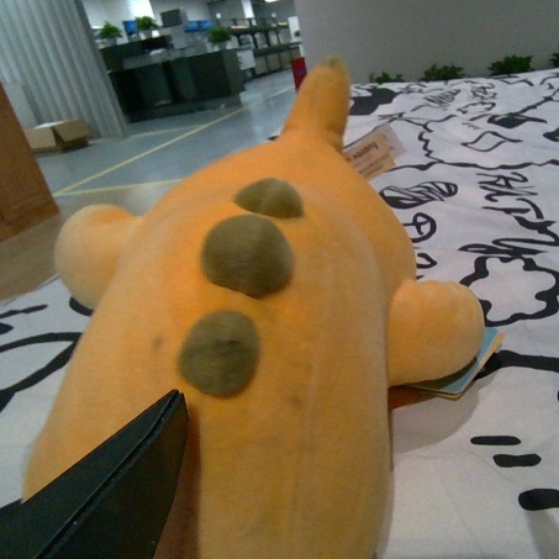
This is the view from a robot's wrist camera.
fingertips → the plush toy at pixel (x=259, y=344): 0.033m.
